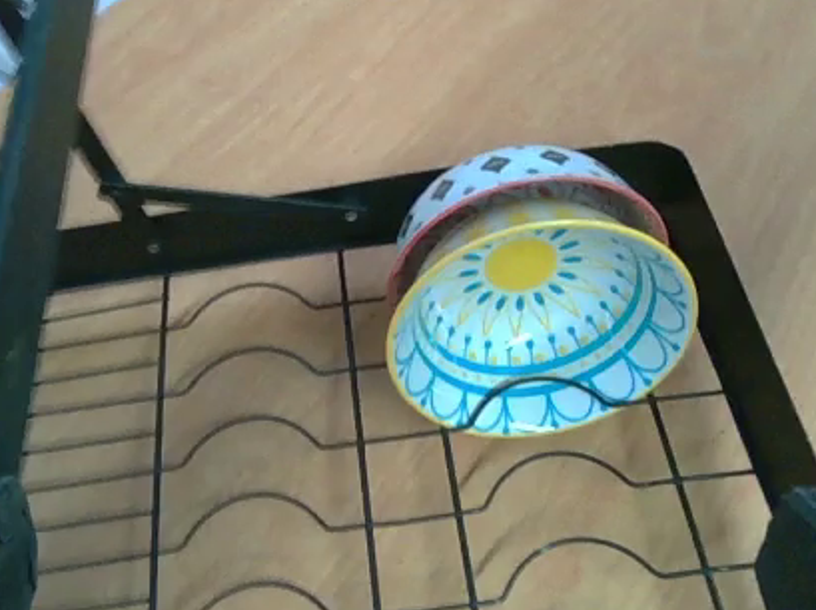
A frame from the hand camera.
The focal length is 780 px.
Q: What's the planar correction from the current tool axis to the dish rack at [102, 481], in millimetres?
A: Left: 138 mm and down: 181 mm.
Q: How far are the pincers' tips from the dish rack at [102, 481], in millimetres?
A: 308 mm.
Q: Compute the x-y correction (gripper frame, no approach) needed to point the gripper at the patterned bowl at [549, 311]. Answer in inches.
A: Right: 2.7 in and down: 4.2 in.
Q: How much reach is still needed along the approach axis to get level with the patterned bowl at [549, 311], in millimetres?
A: 240 mm.
